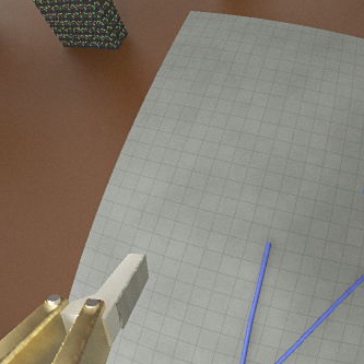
What's the camera's distance to pixel [292, 176], in centimetres? Roughly is fine. Format: JSON -> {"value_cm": 26}
Pixel [256, 342] — depth, in centimetres? Roughly is fine. Format: JSON -> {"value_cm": 22}
I need to know: is pixel [284, 80] nearer the camera than pixel [295, 213] is? Format: JSON -> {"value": false}
Could you estimate how far pixel [268, 38] is from the camera, in centimetres? Roughly is fine. Format: JSON -> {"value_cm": 31}
